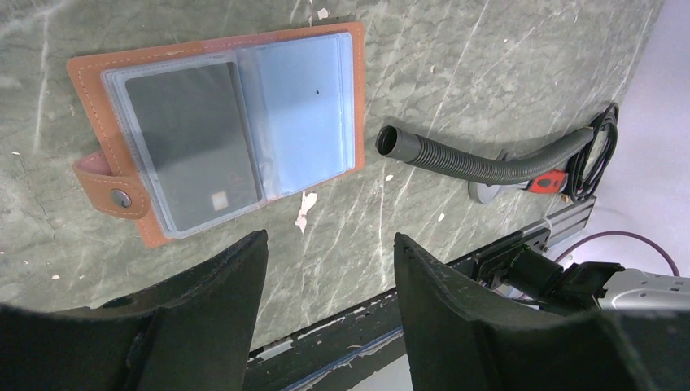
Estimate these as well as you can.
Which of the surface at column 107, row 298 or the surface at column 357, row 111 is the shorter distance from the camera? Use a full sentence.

Between the surface at column 107, row 298 and the surface at column 357, row 111, the one that comes first in depth is the surface at column 107, row 298.

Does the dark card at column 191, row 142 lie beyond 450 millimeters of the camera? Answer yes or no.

No.

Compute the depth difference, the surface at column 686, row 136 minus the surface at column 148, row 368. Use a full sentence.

From the camera, the surface at column 686, row 136 is more distant than the surface at column 148, row 368 by 499 millimeters.

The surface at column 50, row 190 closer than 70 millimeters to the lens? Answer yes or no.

No.

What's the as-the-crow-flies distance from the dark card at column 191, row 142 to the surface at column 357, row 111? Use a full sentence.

Between the dark card at column 191, row 142 and the surface at column 357, row 111, the distance is 115 millimeters.

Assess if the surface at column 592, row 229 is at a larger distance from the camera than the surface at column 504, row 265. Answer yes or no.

Yes.

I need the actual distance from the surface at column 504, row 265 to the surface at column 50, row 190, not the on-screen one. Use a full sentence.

The straight-line distance between the surface at column 504, row 265 and the surface at column 50, row 190 is 521 millimeters.

